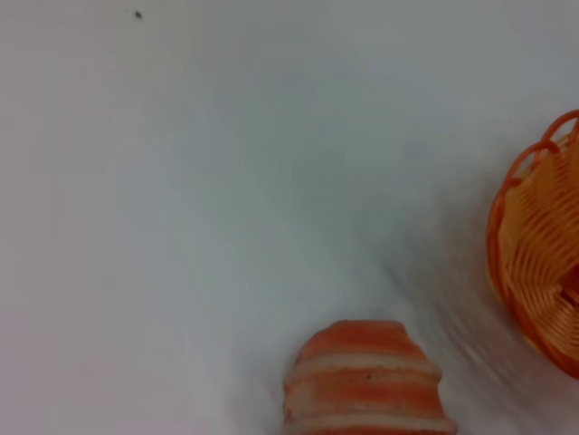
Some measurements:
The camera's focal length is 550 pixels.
please estimate depth for the surface at (394, 19) roughly 14.7 inches
please estimate depth for the surface at (13, 27) roughly 12.5 inches
please estimate depth for the surface at (447, 85) roughly 13.8 inches
please estimate depth for the surface at (479, 221) roughly 11.9 inches
